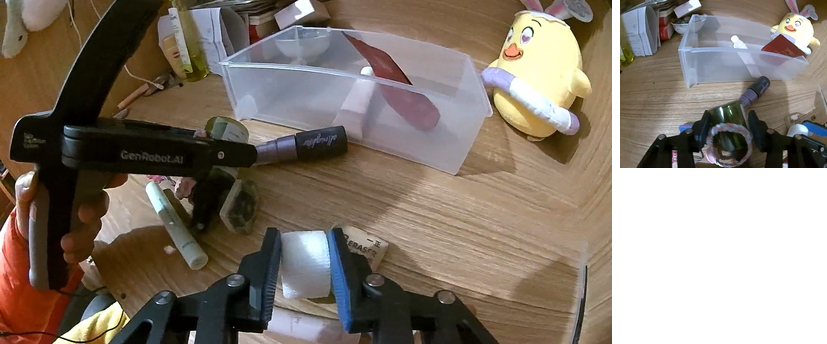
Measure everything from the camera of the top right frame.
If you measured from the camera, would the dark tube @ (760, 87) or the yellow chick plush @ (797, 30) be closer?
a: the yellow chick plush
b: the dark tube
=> b
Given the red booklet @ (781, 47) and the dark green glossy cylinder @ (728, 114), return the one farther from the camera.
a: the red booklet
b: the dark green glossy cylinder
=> a
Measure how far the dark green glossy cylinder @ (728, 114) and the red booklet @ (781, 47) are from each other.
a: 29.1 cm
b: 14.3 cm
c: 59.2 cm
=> b
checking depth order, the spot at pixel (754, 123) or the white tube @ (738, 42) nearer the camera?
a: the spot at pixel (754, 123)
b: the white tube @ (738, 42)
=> a
